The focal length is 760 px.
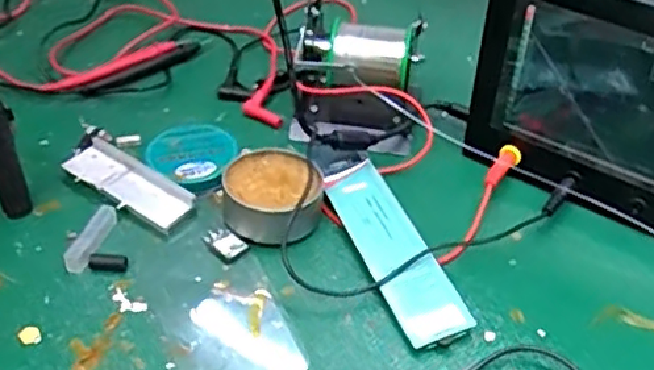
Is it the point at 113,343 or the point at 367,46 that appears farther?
the point at 367,46

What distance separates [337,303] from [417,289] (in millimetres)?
48

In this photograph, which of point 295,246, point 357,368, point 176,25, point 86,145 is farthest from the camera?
point 176,25

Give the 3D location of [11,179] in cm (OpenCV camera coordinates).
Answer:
(-19.8, -0.3, 47.9)

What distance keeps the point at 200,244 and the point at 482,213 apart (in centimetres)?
18.2

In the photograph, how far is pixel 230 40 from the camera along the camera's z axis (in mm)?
648

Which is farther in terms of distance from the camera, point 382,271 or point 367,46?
point 367,46

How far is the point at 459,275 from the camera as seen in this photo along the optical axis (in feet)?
1.523

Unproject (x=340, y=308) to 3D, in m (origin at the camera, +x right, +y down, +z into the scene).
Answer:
(0.008, 0.072, 0.446)

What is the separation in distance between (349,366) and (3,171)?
246mm

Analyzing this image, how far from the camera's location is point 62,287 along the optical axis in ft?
1.465

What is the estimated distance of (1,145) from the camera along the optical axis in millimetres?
462

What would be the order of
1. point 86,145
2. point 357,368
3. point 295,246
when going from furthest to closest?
point 86,145 → point 295,246 → point 357,368

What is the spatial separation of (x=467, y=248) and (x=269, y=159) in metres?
0.141

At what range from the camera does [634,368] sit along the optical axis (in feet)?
1.380

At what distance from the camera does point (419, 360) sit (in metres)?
0.419

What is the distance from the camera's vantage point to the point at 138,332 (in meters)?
0.428

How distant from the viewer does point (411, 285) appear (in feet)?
1.467

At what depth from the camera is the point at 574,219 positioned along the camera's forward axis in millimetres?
501

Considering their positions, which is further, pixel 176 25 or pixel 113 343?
pixel 176 25

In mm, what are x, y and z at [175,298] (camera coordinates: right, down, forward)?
(-89, 66, 448)

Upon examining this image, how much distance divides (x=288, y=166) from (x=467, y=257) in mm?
129

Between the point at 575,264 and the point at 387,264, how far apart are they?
0.390 ft
